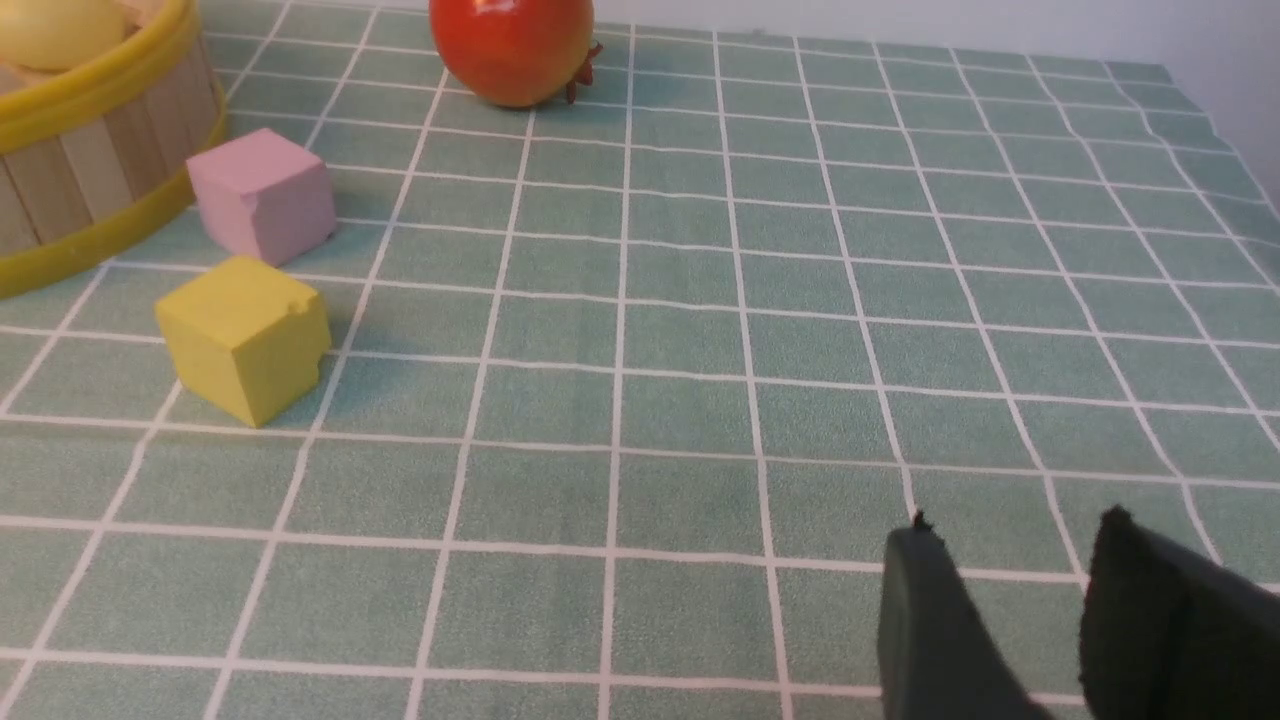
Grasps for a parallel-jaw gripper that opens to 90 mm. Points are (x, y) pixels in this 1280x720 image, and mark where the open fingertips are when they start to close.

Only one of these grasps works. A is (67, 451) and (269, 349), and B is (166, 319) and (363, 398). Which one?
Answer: B

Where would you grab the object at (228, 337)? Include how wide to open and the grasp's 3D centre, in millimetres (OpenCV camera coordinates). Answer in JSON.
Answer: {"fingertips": [[164, 411], [344, 317]], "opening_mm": 64, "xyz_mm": [-130, -5, 297]}

